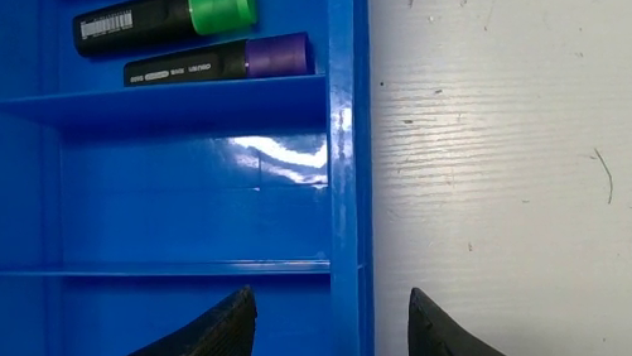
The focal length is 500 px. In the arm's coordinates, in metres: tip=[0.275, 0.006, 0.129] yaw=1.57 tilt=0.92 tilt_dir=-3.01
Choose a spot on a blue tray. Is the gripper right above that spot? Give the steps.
Blue tray: at (107, 205)
Where the gripper would land: (349, 290)
Error right in the picture ≈ -0.155 m
Error up in the picture ≈ 0.041 m
Picture right, in the arm's axes = (cos(yaw), sin(yaw)) = (cos(1.57), sin(1.57)) = (0.001, 1.000)
Picture up, in the arm's axes = (-sin(yaw), cos(yaw)) = (-1.000, 0.001)
Move = error right × picture right + error up × picture up = -0.155 × (0.001, 1.000) + 0.041 × (-1.000, 0.001) = (-0.041, -0.155) m
Goal = tip + move = (0.275, 0.006) + (-0.041, -0.155) = (0.234, -0.149) m
Distance to move = √((-0.041)² + (-0.155)²) = 0.160 m
Lined up (within 0.02 m)? 0.160 ≥ 0.02, so no
